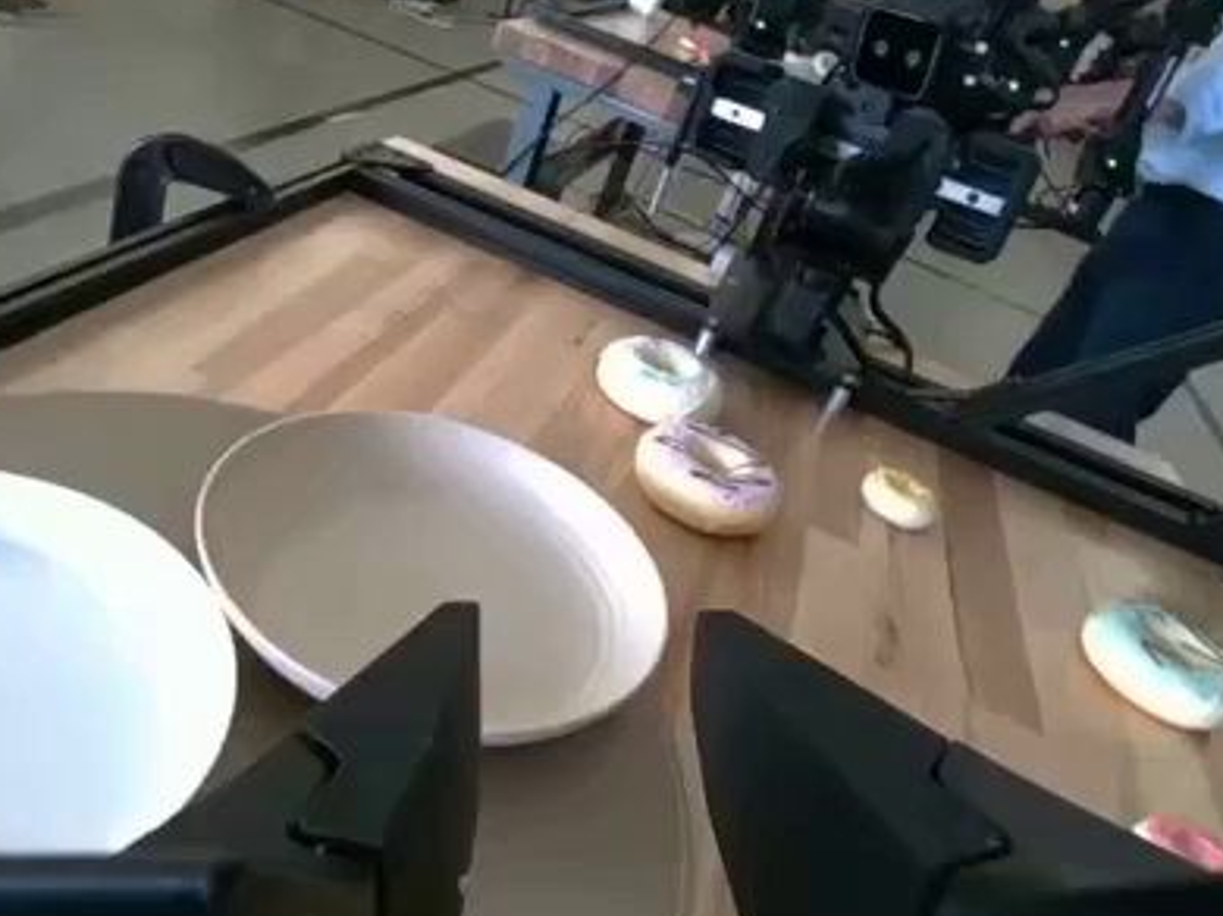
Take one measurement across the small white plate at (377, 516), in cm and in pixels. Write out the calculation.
Real size ≈ 19.8 cm
Edge pixels: (199, 509), (666, 633)
Size in the image = √((666 - 199)² + (633 - 509)²) = 483 px
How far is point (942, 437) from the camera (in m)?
0.78
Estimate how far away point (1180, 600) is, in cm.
68.4
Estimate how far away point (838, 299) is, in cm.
76.2
